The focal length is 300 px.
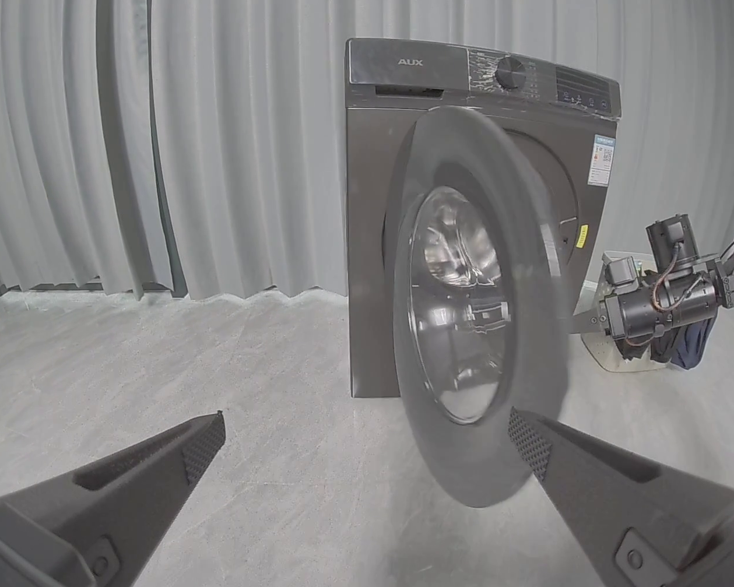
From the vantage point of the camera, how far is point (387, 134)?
0.49 metres

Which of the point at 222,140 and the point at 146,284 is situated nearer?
the point at 222,140

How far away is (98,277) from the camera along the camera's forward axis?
111.6cm

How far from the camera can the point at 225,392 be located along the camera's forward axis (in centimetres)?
82.3

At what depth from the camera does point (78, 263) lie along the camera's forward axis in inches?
41.92

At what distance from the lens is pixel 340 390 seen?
851 millimetres

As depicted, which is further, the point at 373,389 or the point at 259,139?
the point at 259,139

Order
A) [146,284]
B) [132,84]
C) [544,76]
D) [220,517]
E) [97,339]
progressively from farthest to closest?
1. [146,284]
2. [97,339]
3. [132,84]
4. [220,517]
5. [544,76]

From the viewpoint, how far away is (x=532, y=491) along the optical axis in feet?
1.85

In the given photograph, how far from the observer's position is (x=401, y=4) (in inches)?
29.24

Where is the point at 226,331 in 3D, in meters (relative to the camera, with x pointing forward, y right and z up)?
(1.076, -0.524, -0.149)

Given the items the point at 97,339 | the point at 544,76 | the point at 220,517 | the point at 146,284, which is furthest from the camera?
the point at 146,284

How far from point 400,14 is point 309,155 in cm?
59.4

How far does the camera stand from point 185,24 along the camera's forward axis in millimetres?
697

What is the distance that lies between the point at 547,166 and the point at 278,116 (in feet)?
2.78

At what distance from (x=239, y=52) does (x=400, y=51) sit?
29.79 inches

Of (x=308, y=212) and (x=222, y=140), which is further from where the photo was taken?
(x=308, y=212)

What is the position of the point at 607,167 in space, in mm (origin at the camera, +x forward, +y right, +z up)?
(527, 535, 265)

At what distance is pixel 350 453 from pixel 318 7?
1326mm

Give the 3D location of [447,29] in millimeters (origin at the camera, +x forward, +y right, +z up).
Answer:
(778, 279, 879)

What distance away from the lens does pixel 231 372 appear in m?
0.89

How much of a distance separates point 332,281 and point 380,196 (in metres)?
0.73

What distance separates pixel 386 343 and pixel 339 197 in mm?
595
